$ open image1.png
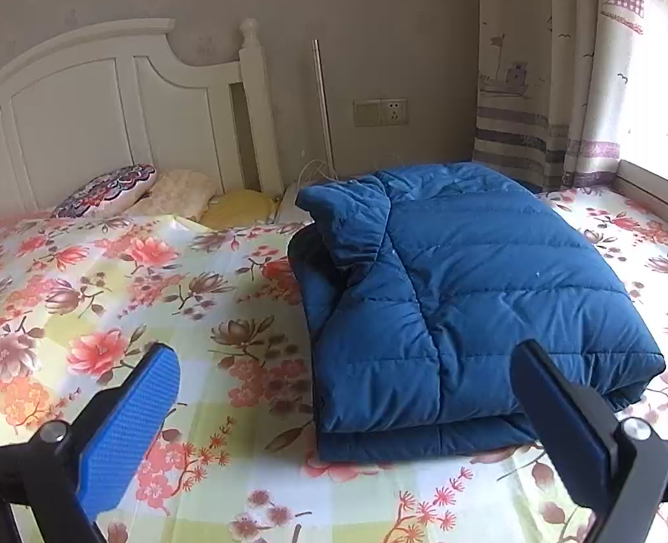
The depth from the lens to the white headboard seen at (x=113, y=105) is 112 centimeters.
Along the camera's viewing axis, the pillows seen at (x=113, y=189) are 97 centimeters out.
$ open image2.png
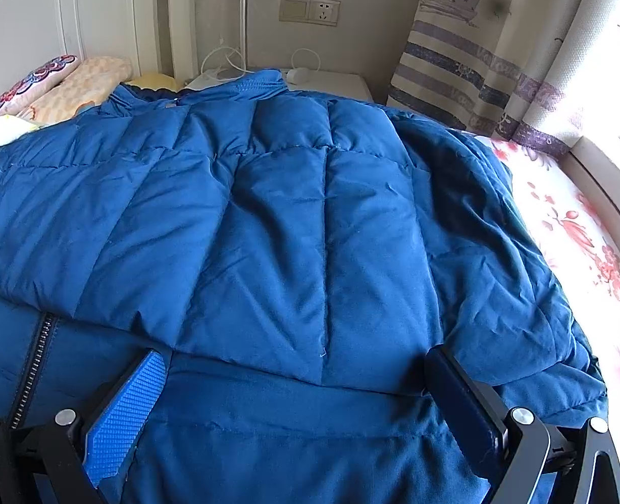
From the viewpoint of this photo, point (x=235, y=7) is 69 centimeters away.
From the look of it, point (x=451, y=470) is 8 centimeters from the camera.
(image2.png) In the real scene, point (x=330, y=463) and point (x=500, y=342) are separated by 8 centimeters, point to point.
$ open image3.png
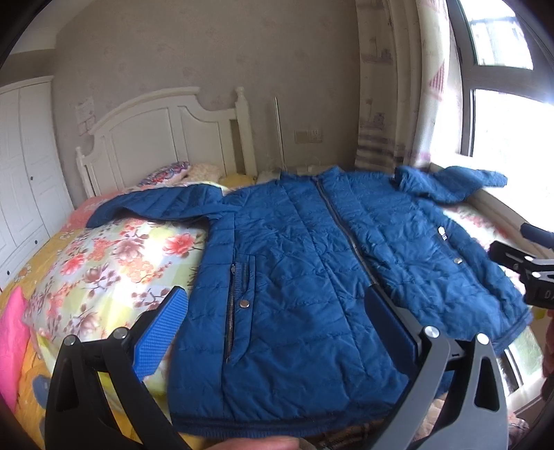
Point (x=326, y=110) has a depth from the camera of 115 centimeters.
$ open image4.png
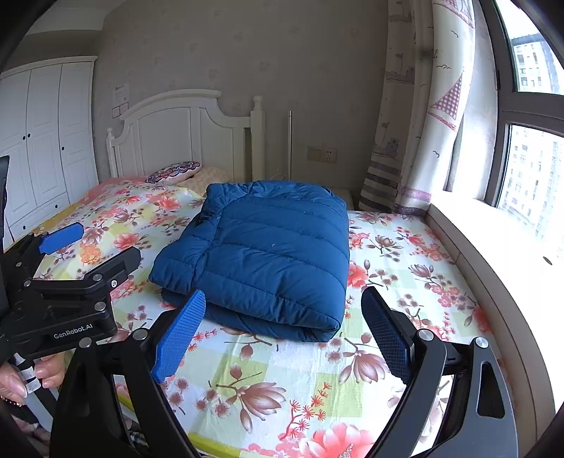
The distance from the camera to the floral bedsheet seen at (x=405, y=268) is 38 centimeters.
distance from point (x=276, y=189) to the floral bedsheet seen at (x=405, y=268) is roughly 30 centimeters
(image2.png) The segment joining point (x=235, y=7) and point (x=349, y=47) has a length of 36 centimeters.
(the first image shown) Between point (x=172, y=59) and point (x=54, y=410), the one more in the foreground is point (x=54, y=410).
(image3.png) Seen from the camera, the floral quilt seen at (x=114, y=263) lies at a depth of 32 centimeters.
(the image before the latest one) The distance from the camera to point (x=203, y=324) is 23 centimeters.
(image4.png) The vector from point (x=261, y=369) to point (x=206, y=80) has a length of 153 centimeters.
